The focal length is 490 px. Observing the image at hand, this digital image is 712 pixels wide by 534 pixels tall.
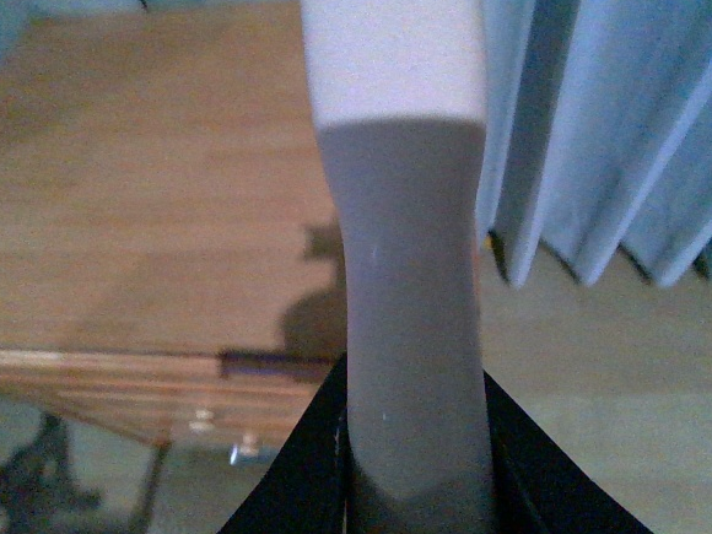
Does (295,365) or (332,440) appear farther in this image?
(295,365)

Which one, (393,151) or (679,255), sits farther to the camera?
(679,255)

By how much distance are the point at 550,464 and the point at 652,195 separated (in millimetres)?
769

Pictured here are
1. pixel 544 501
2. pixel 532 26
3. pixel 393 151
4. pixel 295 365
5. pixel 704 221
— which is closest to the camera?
pixel 544 501

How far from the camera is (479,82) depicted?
9.0cm

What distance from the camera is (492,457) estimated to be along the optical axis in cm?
7.4

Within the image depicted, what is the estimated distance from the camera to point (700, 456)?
2.197 feet

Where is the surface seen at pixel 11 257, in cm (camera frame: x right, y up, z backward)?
(-26.6, 0.8, -37.8)

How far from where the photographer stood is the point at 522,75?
21.81 inches

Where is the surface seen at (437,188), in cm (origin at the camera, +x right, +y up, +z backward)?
(1.4, 1.3, -8.3)

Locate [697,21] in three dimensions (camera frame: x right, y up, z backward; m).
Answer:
(0.315, 0.226, -0.439)

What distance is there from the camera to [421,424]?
0.237 feet

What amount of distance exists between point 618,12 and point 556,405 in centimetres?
53.4

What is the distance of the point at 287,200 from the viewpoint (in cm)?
37.2

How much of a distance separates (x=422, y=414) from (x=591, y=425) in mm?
753

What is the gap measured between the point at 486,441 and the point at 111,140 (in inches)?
17.96

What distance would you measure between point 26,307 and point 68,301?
0.031 meters

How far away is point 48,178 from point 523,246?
59.2 centimetres

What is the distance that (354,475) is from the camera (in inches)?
2.96

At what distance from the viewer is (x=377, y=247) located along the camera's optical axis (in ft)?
0.266

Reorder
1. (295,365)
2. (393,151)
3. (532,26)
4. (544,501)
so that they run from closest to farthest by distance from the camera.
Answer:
(544,501)
(393,151)
(295,365)
(532,26)

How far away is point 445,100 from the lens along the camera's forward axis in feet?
0.281
